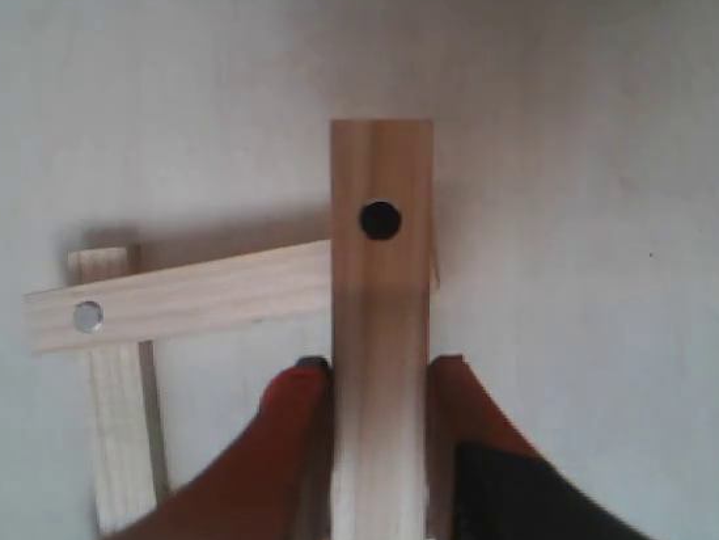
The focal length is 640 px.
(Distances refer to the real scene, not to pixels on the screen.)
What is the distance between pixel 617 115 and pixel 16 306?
180 millimetres

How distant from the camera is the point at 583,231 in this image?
0.157 meters

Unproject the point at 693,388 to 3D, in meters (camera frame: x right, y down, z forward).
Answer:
(0.079, 0.028, 0.155)

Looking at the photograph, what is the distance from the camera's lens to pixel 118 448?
18.9 centimetres

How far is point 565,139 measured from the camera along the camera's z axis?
0.156 m

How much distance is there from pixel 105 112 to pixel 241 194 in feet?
0.161

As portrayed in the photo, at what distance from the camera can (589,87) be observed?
0.501 feet

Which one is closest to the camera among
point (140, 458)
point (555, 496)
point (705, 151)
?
point (555, 496)

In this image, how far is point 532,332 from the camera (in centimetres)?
16.3

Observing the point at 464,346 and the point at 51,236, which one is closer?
the point at 464,346

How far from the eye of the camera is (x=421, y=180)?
9.7 centimetres

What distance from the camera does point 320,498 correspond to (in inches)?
2.92

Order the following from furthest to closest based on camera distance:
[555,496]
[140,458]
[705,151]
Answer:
1. [140,458]
2. [705,151]
3. [555,496]

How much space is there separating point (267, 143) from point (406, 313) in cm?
9.1

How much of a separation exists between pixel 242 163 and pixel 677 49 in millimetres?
113

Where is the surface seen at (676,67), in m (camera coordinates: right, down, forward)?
(0.074, -0.047, 0.148)

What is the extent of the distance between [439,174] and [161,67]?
85 millimetres

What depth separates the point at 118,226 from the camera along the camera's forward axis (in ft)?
0.622

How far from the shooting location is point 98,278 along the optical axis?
18.1 centimetres

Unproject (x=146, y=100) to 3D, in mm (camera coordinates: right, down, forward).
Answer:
(-61, -49, 184)

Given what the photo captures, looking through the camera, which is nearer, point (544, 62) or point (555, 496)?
point (555, 496)

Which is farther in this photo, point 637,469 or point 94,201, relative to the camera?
point 94,201

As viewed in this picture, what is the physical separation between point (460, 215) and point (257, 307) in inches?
2.22
